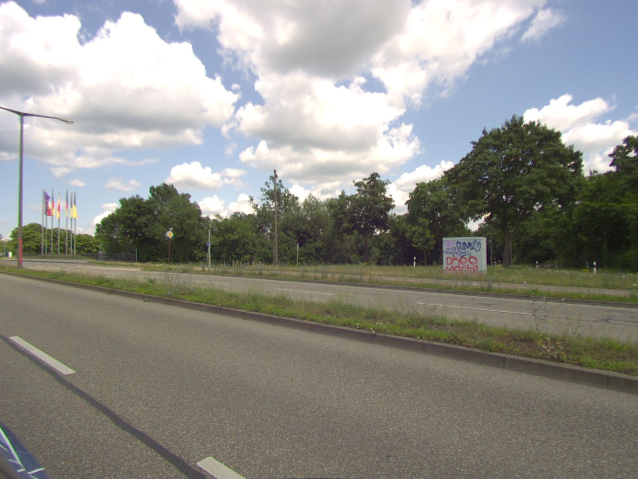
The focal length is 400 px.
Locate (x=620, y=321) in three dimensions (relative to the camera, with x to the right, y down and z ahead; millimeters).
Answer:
(6138, 1625, 8110)

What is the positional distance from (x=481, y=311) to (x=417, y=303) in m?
2.01

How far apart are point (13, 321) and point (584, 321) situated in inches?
460

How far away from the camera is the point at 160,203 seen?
48.3m

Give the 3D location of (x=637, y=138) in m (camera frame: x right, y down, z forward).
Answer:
(27.20, -8.40, 33.91)

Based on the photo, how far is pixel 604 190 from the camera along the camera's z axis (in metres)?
44.7

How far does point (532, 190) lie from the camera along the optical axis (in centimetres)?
3104

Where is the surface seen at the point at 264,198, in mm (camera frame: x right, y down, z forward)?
(-8083, -6017, 59752)

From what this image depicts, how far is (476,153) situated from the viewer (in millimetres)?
38048

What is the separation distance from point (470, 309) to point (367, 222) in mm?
33695

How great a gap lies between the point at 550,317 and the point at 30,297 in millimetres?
14682

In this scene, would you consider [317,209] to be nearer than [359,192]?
No

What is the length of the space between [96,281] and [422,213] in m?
56.3

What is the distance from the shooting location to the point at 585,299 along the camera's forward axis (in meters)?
11.9

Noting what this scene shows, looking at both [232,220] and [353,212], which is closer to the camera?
[353,212]

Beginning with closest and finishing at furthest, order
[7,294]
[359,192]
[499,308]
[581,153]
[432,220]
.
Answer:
[499,308] → [7,294] → [581,153] → [359,192] → [432,220]

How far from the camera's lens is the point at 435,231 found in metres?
61.2

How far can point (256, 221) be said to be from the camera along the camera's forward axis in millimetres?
54806

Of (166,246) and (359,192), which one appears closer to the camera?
(359,192)

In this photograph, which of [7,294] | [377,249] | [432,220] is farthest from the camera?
[432,220]

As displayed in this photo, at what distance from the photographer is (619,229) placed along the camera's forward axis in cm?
5257

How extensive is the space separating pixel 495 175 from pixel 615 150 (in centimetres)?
1246

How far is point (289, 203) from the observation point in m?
50.9
